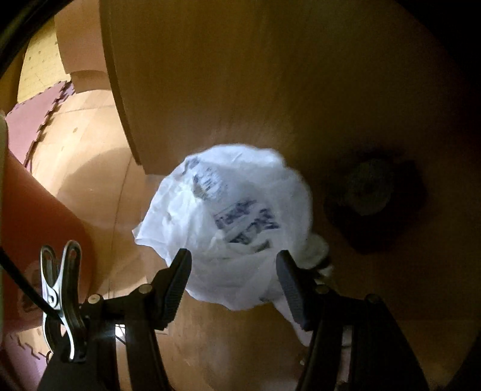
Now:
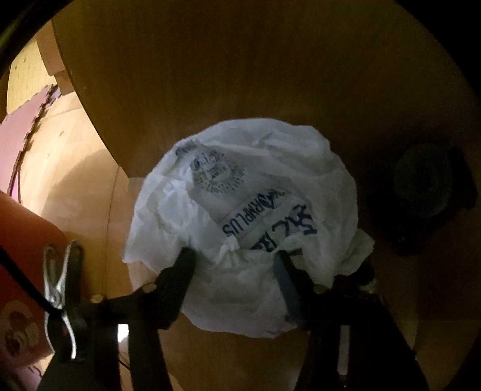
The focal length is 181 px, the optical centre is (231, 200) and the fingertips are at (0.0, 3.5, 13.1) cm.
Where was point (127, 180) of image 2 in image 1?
[144, 176]
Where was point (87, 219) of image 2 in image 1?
[97, 208]
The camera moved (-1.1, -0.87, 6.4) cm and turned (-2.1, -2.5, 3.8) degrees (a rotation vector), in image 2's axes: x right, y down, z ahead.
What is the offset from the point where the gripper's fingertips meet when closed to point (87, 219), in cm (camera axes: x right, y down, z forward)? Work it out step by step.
In image 1: (97, 208)
Lens distortion: too large to triangulate
Depth: about 21.1 cm
Right of the camera: about -22.2 cm
Down from the camera: about 3.0 cm
Offset = (right, down, depth) - fingertips = (-22.2, 3.0, 21.1) - (0.0, 3.5, 13.1) = (-22.2, -0.5, 8.0) cm
Is that point where the fingertips would close? no
